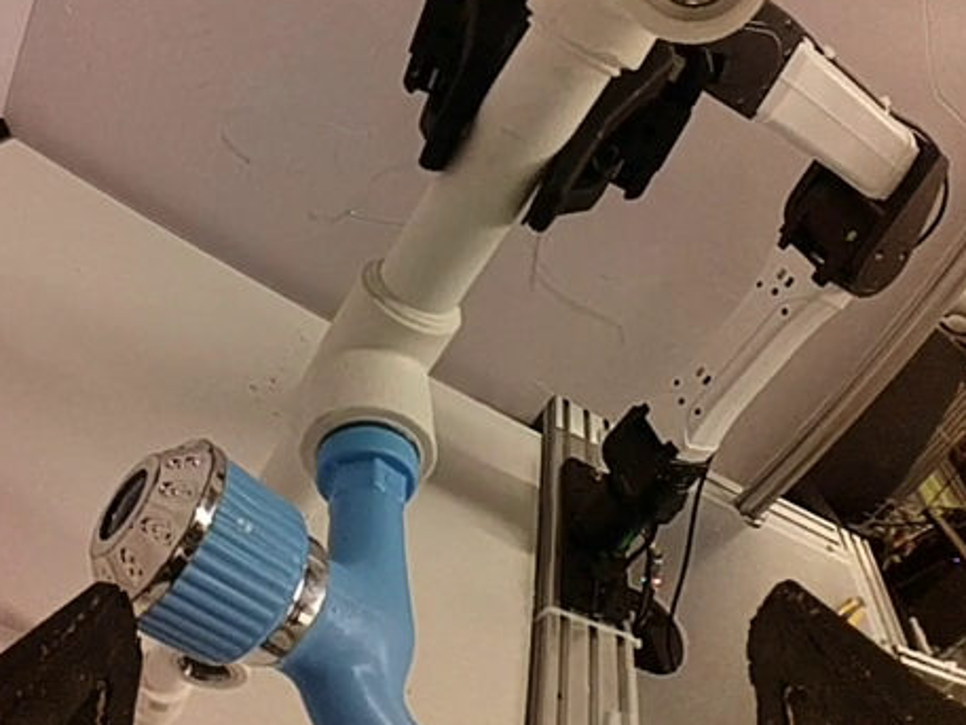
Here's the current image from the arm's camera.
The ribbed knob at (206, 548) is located 4.5 centimetres from the end effector's fingertips.
